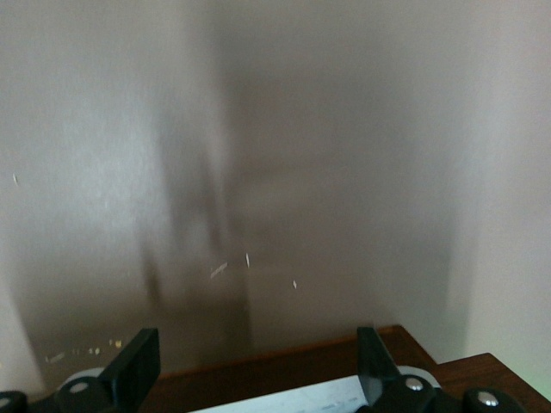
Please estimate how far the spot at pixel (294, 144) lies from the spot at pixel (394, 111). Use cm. It's about 8.3 centimetres.
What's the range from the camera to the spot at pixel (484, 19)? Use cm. The depth is 25.2 centimetres.
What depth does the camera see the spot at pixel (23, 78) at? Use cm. 20.4 centimetres or so.
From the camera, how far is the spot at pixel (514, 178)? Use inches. About 11.7 inches.
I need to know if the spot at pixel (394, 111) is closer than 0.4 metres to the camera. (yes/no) yes
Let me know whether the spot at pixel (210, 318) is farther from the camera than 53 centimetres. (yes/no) no
